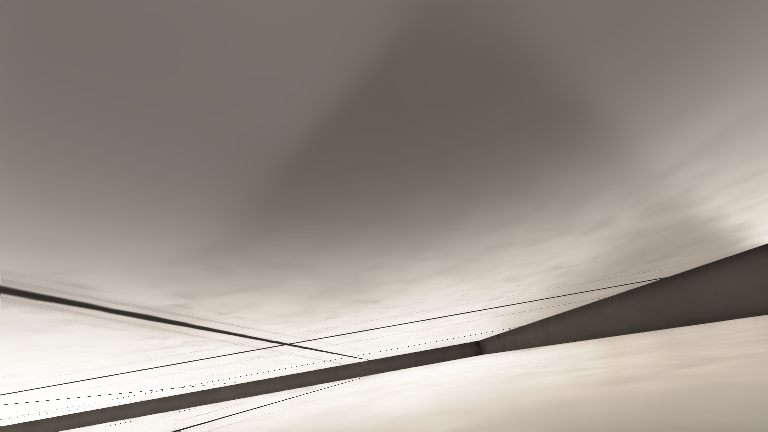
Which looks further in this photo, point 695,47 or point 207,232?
point 207,232

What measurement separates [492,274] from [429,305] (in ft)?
0.346

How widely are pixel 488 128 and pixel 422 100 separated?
0.024 m

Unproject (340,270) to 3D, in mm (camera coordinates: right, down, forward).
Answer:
(-26, 33, 164)

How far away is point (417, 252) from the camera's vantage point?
0.519 feet

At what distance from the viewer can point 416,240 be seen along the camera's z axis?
0.468ft

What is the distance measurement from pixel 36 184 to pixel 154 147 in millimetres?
35

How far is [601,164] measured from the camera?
0.106 meters

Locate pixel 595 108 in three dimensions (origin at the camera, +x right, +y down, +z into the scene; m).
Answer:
(0.061, -0.031, 0.079)

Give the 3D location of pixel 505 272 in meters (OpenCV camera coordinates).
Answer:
(0.104, 0.048, 0.234)

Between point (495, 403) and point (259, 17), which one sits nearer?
point (259, 17)

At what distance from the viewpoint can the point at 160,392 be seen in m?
1.009

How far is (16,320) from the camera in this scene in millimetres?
152

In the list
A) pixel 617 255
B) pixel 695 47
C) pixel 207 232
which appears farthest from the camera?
pixel 617 255

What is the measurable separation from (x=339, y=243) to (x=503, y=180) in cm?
7.7

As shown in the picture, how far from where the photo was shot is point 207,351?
35.2 centimetres

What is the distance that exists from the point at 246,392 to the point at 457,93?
5.942 feet

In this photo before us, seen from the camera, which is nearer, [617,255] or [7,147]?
[7,147]

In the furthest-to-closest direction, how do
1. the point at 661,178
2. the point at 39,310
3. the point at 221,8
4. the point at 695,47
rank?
the point at 39,310 → the point at 661,178 → the point at 695,47 → the point at 221,8

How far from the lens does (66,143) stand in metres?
0.062

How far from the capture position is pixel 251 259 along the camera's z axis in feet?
0.430

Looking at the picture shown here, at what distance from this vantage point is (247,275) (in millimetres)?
148

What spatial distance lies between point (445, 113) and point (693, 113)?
3.35 inches
